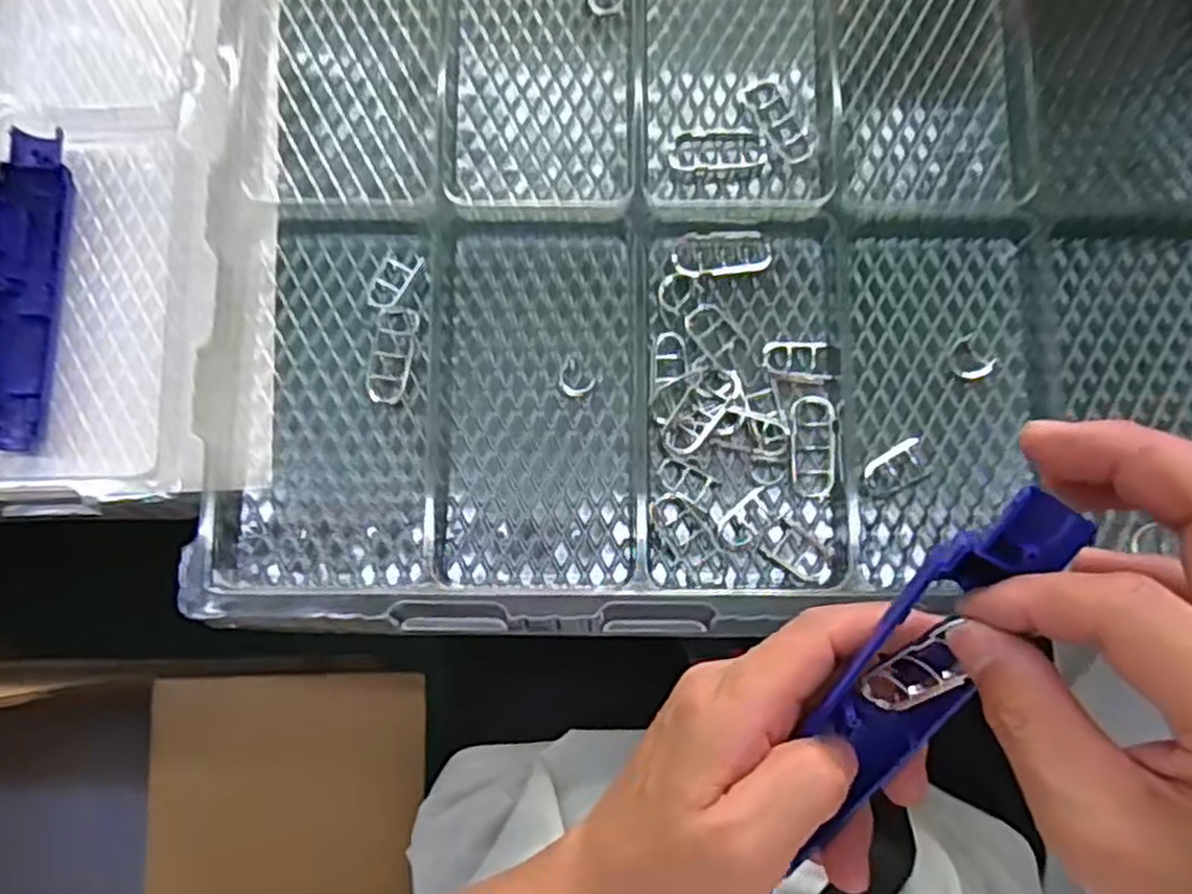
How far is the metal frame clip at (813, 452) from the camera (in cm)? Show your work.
Opposite edges: (813, 394), (815, 499)
Actual span: about 5.4 cm
Span in pixels = sqrt((815 - 813)^2 + (499 - 394)^2) = 105 px
Focal length: about 810 px
Distance from the camera = focal length * actual span / span in pixels = 810 * 5.4 / 105 = 41.7 cm
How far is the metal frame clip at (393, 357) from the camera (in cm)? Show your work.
Opposite edges: (401, 307), (387, 407)
Actual span: about 5.3 cm
Span in pixels = sqrt((401 - 387)^2 + (407 - 307)^2) = 101 px
Distance from the camera = focal length * actual span / span in pixels = 810 * 5.3 / 101 = 42.5 cm
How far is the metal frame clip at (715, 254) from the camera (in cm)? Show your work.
Opposite edges: (670, 258), (772, 252)
Actual span: about 5.5 cm
Span in pixels = sqrt((772 - 670)^2 + (258 - 252)^2) = 102 px
Distance from the camera = focal length * actual span / span in pixels = 810 * 5.5 / 102 = 43.7 cm
